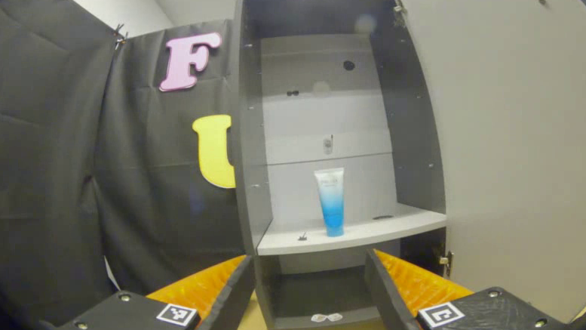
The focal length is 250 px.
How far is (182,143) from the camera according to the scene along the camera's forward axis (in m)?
0.980

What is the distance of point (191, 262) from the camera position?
0.940 metres

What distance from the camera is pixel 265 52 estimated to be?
29.19 inches

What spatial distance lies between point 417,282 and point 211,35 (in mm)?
1358

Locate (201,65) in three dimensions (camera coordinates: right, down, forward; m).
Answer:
(-0.458, -0.540, 1.030)

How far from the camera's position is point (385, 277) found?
0.363 feet

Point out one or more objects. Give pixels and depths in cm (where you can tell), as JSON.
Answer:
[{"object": "grey cabinet", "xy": [250, 118]}, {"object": "white-and-blue tube", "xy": [331, 201], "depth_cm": 43.5}]

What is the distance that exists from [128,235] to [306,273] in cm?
83.0

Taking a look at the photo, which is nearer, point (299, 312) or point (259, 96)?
point (299, 312)

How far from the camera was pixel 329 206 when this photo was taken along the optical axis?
43.6cm

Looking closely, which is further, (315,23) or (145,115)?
(145,115)

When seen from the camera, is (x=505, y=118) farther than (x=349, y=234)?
No

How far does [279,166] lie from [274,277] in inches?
14.23

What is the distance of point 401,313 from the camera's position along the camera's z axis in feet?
0.245

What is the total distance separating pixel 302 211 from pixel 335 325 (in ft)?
1.286

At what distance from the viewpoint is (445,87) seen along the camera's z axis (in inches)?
13.65

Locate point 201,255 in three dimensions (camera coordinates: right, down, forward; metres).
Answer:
(-0.403, 0.456, 0.943)

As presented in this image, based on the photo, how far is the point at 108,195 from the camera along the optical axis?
0.892 meters
